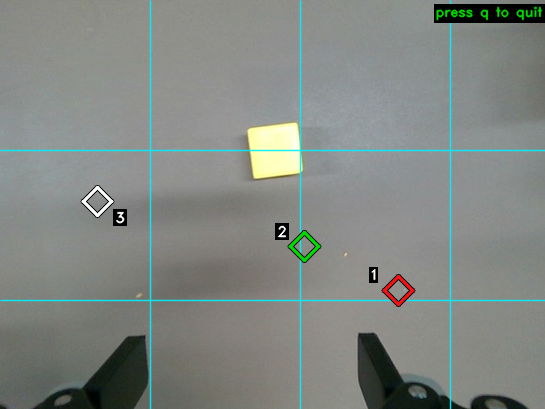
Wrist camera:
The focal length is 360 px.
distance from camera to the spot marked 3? 16.1 inches.
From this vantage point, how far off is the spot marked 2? 16.0 inches.
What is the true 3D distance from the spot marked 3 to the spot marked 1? 14.2 inches.
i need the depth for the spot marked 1 16.1 inches.
